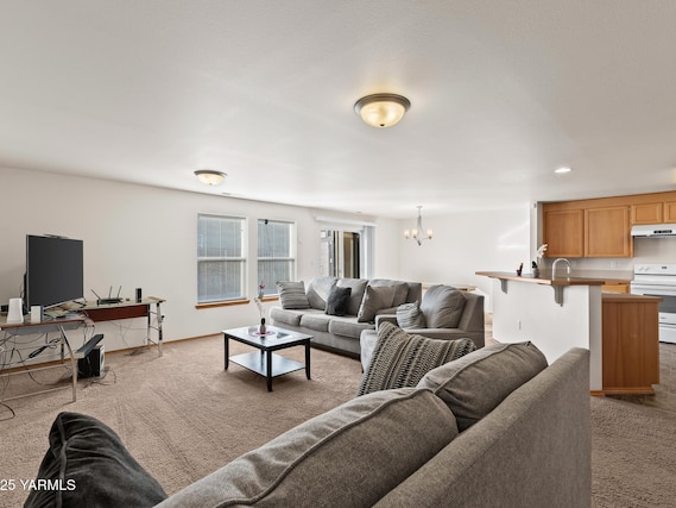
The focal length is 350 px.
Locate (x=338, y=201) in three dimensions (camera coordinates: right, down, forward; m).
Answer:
(0.01, -0.94, 6.33)

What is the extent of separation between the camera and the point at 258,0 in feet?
4.61

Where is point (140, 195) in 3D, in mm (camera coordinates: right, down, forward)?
(-2701, -801, 4950)

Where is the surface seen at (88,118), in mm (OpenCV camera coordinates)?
(-1790, -975, 2606)

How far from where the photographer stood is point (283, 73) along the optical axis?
6.36ft

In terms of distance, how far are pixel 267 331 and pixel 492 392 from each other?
3.28 m

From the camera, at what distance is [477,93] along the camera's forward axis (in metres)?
2.12

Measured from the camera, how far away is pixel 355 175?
4.30 metres

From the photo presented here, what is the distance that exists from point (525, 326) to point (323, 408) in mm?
2857

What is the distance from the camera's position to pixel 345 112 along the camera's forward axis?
2.44 metres

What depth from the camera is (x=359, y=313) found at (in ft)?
14.2

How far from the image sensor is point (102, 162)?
3.78 meters

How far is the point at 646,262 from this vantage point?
5.52 metres

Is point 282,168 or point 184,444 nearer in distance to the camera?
point 184,444

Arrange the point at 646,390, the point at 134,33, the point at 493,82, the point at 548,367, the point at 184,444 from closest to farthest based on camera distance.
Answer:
the point at 548,367, the point at 134,33, the point at 493,82, the point at 184,444, the point at 646,390

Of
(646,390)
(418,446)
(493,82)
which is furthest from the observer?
(646,390)

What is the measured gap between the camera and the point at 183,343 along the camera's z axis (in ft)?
17.1

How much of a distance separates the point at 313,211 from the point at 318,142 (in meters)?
4.11

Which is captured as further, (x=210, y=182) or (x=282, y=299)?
(x=282, y=299)

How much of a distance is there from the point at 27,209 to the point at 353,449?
16.6 feet

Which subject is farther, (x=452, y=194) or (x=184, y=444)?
(x=452, y=194)

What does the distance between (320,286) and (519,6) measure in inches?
177

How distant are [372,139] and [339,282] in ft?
8.78
